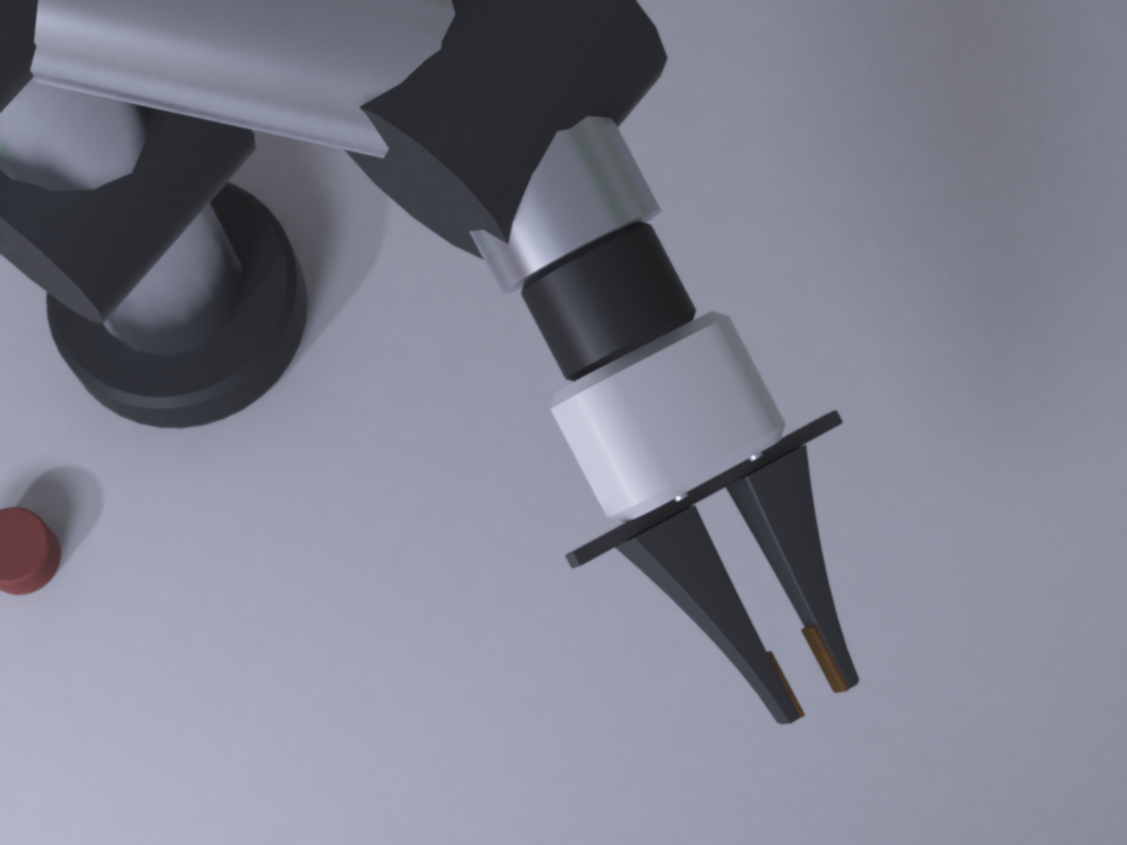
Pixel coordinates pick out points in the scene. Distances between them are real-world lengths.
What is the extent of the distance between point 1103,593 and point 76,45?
0.505 meters

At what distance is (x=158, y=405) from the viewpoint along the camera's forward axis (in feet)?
3.571

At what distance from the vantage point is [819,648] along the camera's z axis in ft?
2.990

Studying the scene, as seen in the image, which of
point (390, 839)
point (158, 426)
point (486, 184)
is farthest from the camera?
point (158, 426)

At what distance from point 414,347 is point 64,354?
0.526 ft

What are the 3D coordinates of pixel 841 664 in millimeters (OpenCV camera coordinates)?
(105, 91, 909)

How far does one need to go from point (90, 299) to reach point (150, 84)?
12.5 centimetres

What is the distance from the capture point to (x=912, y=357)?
110.2cm

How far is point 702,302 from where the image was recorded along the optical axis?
1.119 meters

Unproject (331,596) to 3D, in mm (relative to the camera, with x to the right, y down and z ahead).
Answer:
(-105, 78, 1085)

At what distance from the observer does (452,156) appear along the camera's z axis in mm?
862

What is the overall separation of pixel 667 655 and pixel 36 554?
0.286 meters

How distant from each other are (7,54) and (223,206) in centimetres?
28.7

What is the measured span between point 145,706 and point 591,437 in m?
0.297

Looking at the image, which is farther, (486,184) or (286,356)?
(286,356)

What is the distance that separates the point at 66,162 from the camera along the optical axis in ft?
3.016

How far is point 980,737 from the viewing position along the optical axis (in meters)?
1.041

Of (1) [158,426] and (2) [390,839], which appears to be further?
(1) [158,426]

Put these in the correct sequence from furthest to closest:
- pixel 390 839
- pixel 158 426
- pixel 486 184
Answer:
pixel 158 426 > pixel 390 839 > pixel 486 184

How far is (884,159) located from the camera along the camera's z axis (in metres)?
1.136

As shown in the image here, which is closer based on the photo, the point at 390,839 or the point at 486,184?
the point at 486,184

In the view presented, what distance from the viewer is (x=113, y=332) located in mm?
1094

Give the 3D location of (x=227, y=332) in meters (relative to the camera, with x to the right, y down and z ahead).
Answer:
(-0.153, -0.041, 1.095)
